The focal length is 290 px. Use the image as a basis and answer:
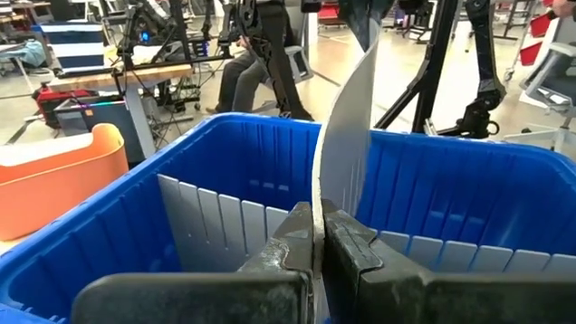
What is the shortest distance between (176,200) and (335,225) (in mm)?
318

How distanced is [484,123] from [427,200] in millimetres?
635

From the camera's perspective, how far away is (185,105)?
283.7 cm

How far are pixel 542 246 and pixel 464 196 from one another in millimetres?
88

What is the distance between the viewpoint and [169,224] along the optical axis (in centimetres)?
38.4

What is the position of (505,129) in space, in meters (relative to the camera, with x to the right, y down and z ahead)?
(1.691, -0.250, 2.243)

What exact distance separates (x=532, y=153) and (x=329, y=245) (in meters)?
0.345

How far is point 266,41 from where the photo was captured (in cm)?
59.3

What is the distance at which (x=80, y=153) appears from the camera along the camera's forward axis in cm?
63.6

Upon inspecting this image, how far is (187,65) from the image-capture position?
1769 millimetres

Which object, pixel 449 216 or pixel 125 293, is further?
pixel 449 216

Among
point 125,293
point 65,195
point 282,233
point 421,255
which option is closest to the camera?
point 125,293

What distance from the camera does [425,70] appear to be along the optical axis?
0.676 m

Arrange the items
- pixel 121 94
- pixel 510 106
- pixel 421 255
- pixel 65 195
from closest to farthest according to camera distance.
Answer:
pixel 421 255 < pixel 65 195 < pixel 121 94 < pixel 510 106

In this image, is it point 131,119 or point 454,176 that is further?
point 131,119

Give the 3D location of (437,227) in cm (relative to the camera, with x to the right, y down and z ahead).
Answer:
(19.6, 8.6, 38.0)

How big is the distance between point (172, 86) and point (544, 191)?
119.88 inches

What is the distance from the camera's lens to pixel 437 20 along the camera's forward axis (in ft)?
2.109

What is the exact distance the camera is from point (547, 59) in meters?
1.771

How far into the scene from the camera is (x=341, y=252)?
2.81 inches

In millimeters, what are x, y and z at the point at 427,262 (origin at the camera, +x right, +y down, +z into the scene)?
(123, 88, 255)

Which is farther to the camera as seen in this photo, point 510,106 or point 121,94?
point 510,106

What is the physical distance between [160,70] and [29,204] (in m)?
1.385
